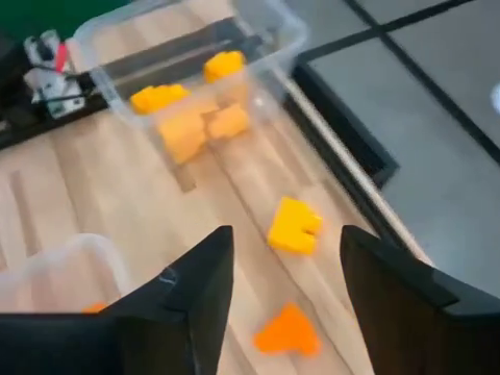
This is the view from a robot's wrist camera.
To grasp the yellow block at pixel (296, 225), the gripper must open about 59 millimetres.
